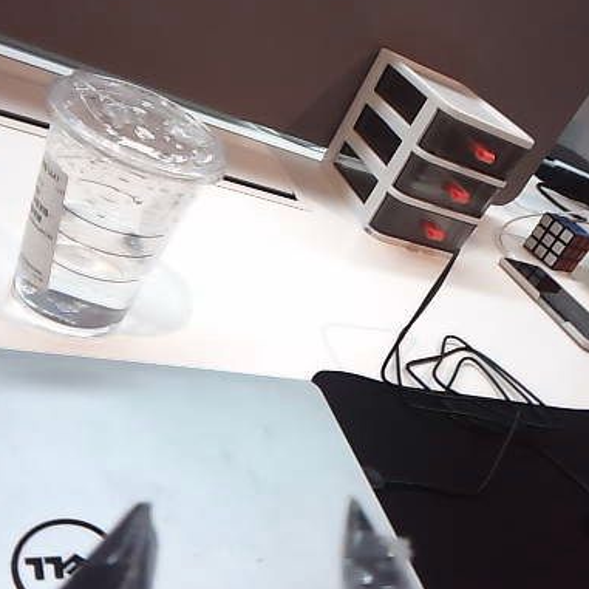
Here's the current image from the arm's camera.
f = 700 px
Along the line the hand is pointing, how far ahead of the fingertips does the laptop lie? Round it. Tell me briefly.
About 12 centimeters, forward only.

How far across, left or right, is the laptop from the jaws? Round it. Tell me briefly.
From here, 10 centimeters left.

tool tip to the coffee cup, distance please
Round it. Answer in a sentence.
It's 27 centimeters.

